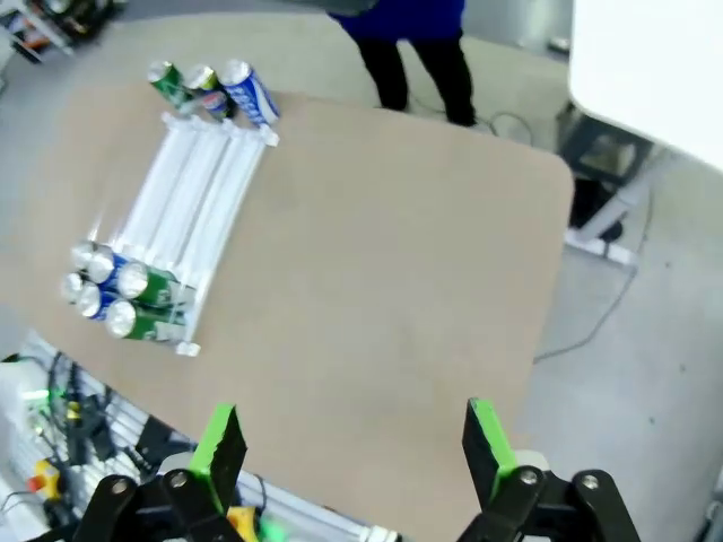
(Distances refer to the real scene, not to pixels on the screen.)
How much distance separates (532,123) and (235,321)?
1466mm

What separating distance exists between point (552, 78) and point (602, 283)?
36.62 inches

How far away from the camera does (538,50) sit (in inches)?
61.98

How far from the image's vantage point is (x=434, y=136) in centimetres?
59.9

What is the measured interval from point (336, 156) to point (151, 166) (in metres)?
0.359

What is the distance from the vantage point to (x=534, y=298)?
0.532 meters

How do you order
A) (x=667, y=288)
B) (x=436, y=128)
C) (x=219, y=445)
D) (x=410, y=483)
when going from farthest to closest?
1. (x=667, y=288)
2. (x=436, y=128)
3. (x=410, y=483)
4. (x=219, y=445)

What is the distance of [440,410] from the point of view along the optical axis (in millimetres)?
524

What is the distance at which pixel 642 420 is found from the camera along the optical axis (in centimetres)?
122.7

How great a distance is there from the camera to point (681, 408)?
1.199 m

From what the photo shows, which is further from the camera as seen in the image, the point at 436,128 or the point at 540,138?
the point at 540,138

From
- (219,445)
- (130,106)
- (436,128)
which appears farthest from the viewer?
(130,106)

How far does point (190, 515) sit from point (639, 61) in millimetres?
902

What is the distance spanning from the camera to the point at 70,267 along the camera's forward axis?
2.237 feet

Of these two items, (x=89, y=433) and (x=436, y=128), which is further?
(x=89, y=433)

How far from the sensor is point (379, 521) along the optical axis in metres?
0.506

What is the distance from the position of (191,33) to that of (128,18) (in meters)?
0.783

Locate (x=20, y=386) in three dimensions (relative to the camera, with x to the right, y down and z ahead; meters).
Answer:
(-0.811, 0.251, 0.710)

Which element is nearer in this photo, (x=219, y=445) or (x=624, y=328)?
(x=219, y=445)

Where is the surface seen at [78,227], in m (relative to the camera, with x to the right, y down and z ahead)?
(-0.579, -0.109, 0.695)

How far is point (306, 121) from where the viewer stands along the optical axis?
2.098ft

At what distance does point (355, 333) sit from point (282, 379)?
124 mm

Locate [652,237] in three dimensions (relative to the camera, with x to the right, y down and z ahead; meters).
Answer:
(1.155, -0.172, 1.349)
